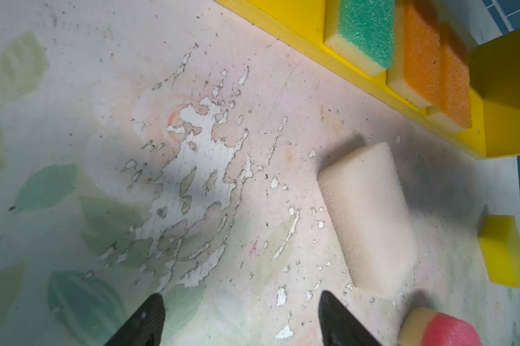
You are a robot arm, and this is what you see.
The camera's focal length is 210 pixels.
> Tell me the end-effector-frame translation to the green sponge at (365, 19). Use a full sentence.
Expressed in the hand's own frame, the displacement to the green sponge at (365, 19) is 10.8 centimetres right, 11.9 centimetres up and 15.3 centimetres forward.
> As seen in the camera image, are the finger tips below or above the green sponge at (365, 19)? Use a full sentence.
The finger tips appear below the green sponge at (365, 19) in the camera image.
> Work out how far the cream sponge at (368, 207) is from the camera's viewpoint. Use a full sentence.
Measured from the camera, the cream sponge at (368, 207) is 17.0 centimetres away.
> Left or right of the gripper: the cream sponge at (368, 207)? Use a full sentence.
Aligning the TCP with the cream sponge at (368, 207) requires a shift to the right.
